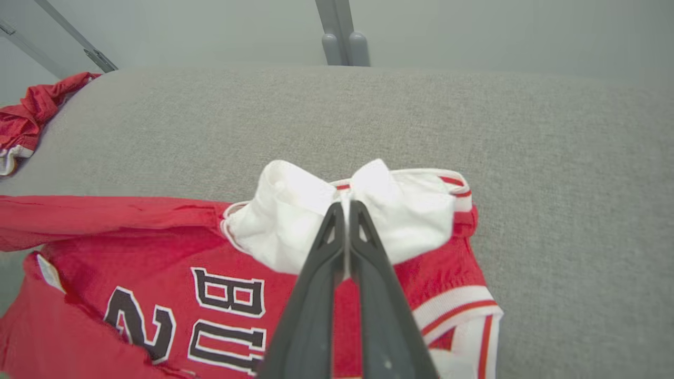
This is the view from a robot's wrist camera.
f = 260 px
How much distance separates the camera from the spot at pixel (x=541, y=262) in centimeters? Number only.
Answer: 15.8
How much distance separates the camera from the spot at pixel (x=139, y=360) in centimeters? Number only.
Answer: 16.9
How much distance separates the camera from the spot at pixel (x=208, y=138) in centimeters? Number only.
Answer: 27.9
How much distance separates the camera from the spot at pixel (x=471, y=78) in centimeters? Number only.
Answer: 26.1
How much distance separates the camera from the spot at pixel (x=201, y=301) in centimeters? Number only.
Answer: 18.9
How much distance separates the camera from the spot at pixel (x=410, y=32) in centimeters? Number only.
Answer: 50.9
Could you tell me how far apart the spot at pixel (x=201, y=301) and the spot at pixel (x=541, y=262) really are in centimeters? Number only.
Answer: 23.0
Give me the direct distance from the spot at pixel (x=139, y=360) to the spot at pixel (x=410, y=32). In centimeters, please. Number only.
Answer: 61.1
